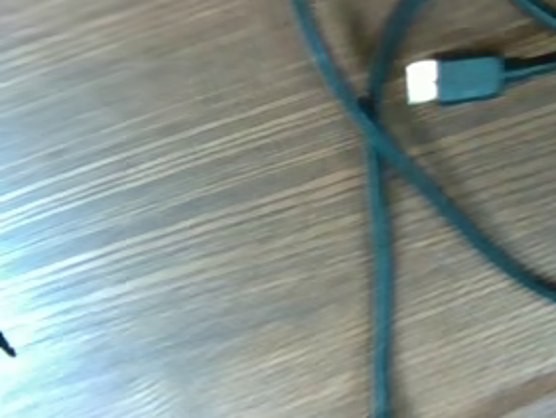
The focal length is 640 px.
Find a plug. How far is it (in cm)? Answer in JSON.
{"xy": [458, 79], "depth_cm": 19.4}
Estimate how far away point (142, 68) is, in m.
0.209
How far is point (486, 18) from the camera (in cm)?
20.6
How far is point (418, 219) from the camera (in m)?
0.207
